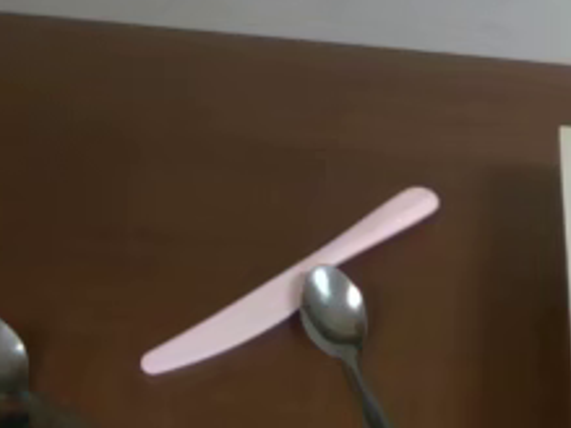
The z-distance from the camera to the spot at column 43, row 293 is 40.6 cm.
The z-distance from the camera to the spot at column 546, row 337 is 35.5 cm.
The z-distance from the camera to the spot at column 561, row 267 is 39.3 cm.
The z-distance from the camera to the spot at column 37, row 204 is 46.7 cm.
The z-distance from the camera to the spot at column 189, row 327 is 37.9 cm.
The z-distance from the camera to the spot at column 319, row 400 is 33.7 cm.
